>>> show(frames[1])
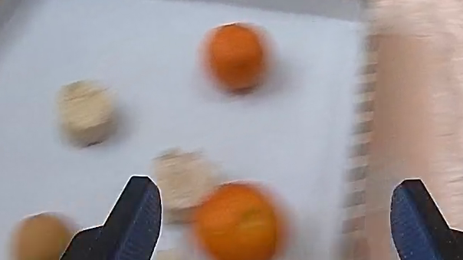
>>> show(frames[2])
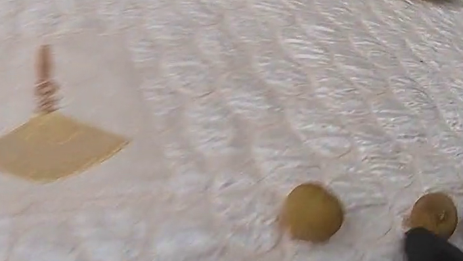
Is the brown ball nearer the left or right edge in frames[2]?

Right.

